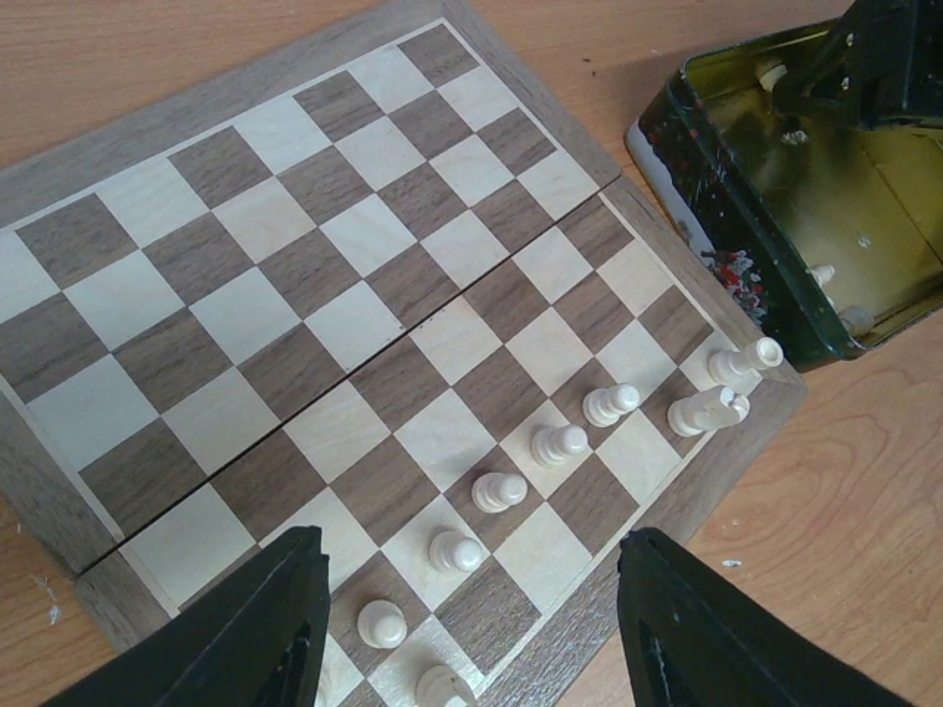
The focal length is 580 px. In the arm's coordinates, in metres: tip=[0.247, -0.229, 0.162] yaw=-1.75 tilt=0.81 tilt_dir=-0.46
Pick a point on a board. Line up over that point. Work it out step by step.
Board: pixel (318, 312)
Where the gripper would land: (379, 562)
Gap right in the picture ≈ -0.029 m
Gap up in the picture ≈ 0.094 m
Picture right, in the arm's axes = (cos(yaw), sin(yaw)) = (cos(-1.75), sin(-1.75)) = (-0.178, -0.984)
Picture up, in the arm's axes = (-sin(yaw), cos(yaw)) = (0.984, -0.178)
Move = gap right * picture right + gap up * picture up = -0.029 * (-0.178, -0.984) + 0.094 * (0.984, -0.178) = (0.098, 0.012) m
Target = tip + move = (0.247, -0.229) + (0.098, 0.012) = (0.345, -0.217) m
Length of the move = sqrt(0.098^2 + 0.012^2) = 0.099 m
Lined up before moving (within 0.02 m)? 0.099 >= 0.02, so no
